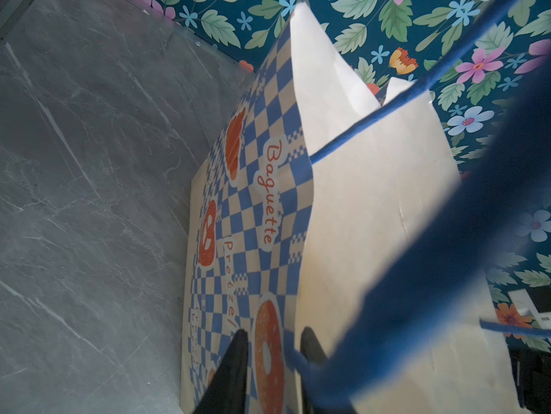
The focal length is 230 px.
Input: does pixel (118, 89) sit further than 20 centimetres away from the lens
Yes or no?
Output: yes
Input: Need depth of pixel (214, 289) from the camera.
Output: Relative to the camera, pixel (214, 289) sits at a depth of 17.0 centimetres.
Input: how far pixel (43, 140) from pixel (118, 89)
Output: Straight-line distance, pixel (43, 140) to pixel (118, 89): 11.5 centimetres.
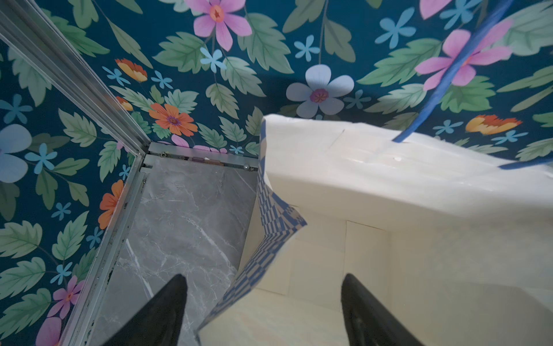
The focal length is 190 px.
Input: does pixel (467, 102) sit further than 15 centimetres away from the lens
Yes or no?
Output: yes
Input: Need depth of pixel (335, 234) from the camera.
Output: Relative to the camera, pixel (335, 234) sits at a depth of 38.0 centimetres.
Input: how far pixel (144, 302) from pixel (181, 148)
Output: Straight-line distance, pixel (144, 302) to pixel (181, 148): 28.4 centimetres.
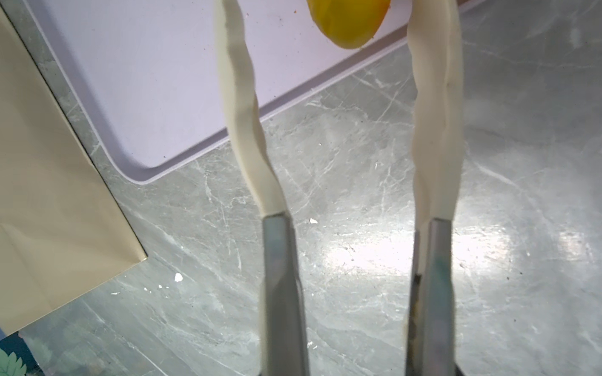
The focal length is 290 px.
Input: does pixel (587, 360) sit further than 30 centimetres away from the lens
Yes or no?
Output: no
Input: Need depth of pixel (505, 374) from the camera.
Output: Relative to the camera, pixel (505, 374) sits at a depth of 16.2 centimetres.
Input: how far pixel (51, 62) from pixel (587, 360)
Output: Straight-line distance, pixel (51, 62) to pixel (587, 360): 46.0 centimetres.
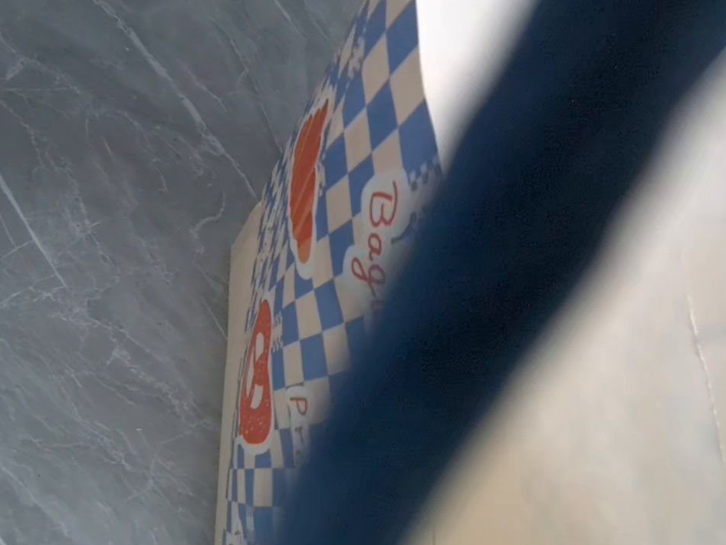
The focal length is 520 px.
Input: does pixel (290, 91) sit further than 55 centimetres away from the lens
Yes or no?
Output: no
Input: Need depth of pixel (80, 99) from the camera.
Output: Relative to the camera, pixel (80, 99) sits at a depth of 36.1 centimetres.
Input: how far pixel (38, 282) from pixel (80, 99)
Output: Straight-line distance, pixel (38, 282) to pixel (80, 99): 12.1 centimetres.
